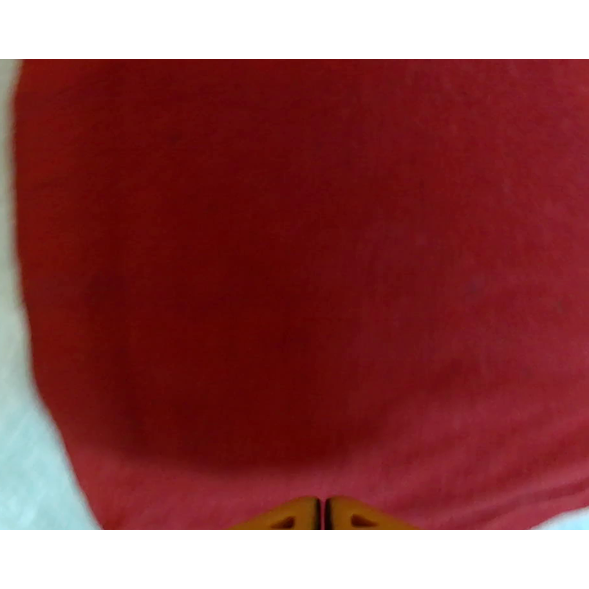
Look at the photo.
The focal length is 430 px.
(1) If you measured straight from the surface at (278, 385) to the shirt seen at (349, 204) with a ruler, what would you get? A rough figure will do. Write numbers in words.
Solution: Five centimetres
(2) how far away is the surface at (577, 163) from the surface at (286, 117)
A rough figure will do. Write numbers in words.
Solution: Eight centimetres
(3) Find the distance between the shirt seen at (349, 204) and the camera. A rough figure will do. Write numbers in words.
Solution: Nine centimetres
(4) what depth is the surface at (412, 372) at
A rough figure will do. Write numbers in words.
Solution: Eleven centimetres
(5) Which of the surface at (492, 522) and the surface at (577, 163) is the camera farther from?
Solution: The surface at (492, 522)
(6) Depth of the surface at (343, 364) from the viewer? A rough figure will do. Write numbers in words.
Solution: Ten centimetres
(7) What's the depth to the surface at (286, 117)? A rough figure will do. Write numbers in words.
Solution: Eight centimetres
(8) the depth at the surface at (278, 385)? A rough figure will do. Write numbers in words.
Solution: Ten centimetres
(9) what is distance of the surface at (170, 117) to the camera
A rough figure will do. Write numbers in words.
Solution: Eight centimetres
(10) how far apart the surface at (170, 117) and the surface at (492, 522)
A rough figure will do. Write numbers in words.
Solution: Sixteen centimetres
